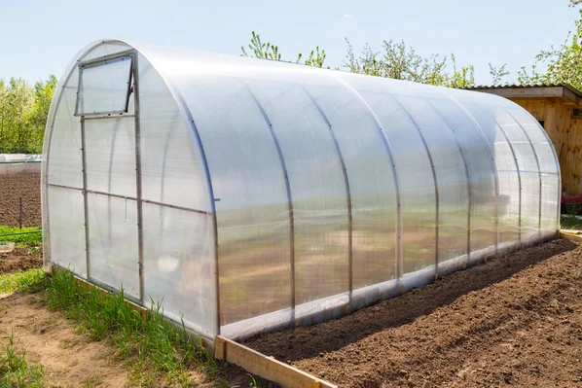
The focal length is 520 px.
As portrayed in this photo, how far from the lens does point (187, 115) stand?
5.23 metres

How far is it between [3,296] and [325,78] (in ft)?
18.4

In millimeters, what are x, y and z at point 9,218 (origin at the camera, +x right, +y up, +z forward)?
(-7307, -631, 13610)

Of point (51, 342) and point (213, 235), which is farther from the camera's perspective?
point (51, 342)

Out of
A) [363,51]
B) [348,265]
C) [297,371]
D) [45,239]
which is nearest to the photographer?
[297,371]

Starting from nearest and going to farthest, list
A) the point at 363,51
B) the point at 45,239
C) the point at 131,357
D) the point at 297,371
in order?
the point at 297,371 < the point at 131,357 < the point at 45,239 < the point at 363,51

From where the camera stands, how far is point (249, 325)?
5341 millimetres

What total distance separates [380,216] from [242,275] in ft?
7.28

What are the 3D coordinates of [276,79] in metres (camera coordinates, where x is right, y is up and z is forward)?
(-0.18, 1.45, 6.65)

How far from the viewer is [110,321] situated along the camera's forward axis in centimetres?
610

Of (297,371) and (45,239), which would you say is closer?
(297,371)

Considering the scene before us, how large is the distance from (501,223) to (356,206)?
3.85 metres

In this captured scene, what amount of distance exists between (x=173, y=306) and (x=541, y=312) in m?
4.38

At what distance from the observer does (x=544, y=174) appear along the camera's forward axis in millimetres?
10156

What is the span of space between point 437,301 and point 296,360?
2546 millimetres

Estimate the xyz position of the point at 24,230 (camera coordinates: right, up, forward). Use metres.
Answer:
(-5.85, -0.81, 11.53)

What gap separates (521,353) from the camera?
17.0 feet

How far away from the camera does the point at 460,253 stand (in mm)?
8079

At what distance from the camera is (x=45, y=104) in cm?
4902

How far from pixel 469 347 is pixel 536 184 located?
5.67 m

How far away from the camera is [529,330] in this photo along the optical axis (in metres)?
5.86

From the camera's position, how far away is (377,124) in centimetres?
719

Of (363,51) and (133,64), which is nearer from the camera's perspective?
(133,64)
